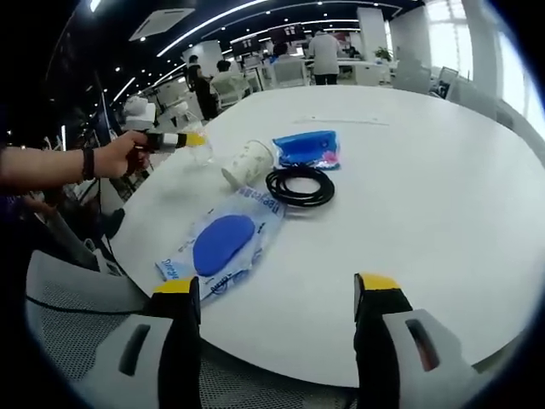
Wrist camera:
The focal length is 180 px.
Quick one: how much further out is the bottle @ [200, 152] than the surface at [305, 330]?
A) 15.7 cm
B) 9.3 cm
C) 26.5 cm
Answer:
C
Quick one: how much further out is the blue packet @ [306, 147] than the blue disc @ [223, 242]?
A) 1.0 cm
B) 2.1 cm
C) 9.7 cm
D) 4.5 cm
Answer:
C
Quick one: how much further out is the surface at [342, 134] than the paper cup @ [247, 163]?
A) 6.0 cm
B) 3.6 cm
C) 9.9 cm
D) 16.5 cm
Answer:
C
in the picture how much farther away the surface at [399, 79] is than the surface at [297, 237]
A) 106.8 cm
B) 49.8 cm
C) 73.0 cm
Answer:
A
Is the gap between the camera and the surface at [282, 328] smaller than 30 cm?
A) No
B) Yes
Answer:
B
